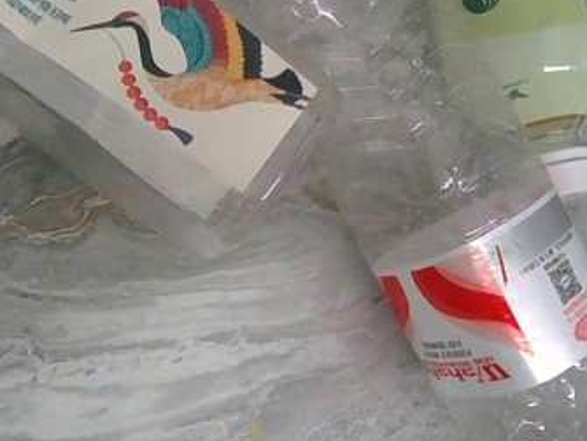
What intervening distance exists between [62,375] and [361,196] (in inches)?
4.35

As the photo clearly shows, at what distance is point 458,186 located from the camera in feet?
0.71

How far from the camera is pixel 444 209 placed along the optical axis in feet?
0.71

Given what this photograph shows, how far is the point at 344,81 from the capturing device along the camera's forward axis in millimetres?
217

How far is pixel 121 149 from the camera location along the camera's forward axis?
17.3cm

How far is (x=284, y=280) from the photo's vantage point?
246 mm

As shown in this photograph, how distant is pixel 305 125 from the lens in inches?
7.13

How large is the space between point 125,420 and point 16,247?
6.2cm

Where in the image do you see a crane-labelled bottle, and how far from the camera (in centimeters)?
(95, 13), 17.0 centimeters

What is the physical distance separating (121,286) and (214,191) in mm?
63

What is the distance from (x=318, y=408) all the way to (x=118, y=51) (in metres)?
0.14

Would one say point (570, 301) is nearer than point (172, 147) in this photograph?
No

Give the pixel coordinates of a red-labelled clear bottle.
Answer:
[480, 275]

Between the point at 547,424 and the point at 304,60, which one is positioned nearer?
the point at 304,60

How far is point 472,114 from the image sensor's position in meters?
0.22

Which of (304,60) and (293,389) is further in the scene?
(293,389)

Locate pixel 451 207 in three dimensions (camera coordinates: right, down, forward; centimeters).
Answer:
(4.9, -0.4, 21.7)

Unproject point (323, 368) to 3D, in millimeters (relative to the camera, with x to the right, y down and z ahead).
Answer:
(10, 52, 246)

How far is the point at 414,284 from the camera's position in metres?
0.23
